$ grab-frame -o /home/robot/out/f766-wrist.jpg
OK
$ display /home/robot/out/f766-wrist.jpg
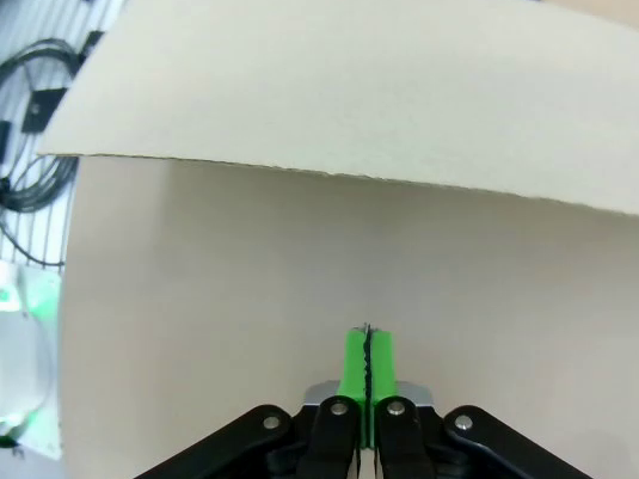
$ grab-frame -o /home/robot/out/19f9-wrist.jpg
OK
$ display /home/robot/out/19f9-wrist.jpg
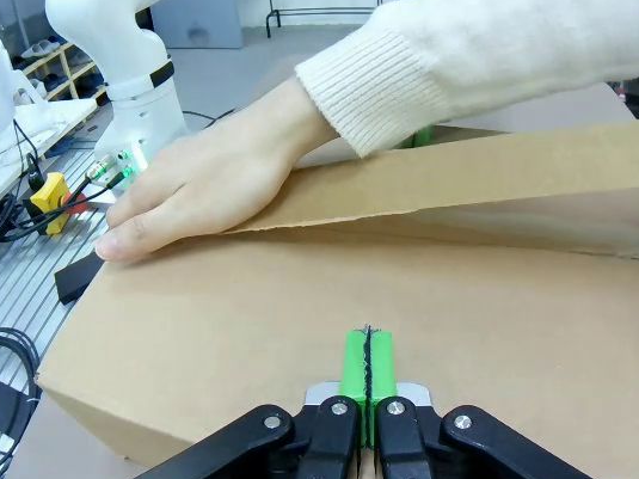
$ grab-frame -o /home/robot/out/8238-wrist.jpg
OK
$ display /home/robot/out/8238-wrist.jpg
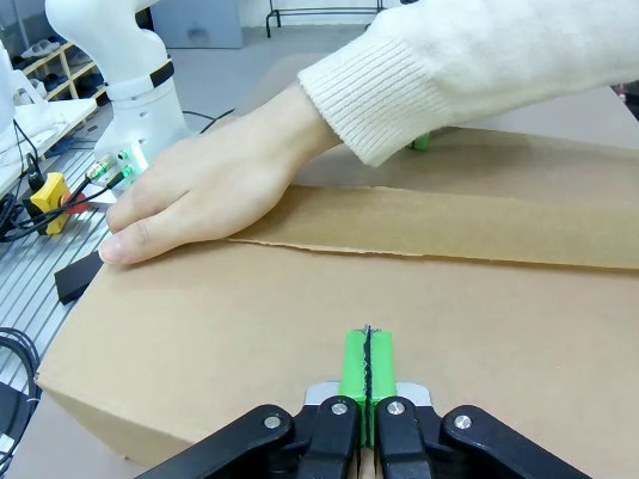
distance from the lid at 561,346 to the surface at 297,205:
15 cm
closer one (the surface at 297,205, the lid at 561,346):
The lid at 561,346
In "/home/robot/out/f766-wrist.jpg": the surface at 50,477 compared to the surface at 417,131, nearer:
The surface at 417,131
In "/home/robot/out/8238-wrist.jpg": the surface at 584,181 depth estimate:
23 cm
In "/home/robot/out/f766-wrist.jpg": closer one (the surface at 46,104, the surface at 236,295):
The surface at 236,295
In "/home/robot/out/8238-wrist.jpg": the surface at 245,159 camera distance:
22 cm
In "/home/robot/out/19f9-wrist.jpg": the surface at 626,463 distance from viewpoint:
11 cm
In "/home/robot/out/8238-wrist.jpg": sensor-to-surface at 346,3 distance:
357 cm
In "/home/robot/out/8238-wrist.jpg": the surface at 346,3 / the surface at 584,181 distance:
397 cm
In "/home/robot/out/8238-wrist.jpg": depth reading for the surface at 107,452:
24 cm
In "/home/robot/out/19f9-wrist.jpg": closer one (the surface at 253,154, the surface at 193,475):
The surface at 193,475
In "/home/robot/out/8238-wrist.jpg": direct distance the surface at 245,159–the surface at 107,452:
21 cm
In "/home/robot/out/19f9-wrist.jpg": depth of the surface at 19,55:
232 cm
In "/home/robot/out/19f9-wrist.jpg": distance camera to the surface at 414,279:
19 cm
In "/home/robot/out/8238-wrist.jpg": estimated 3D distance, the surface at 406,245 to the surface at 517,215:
7 cm
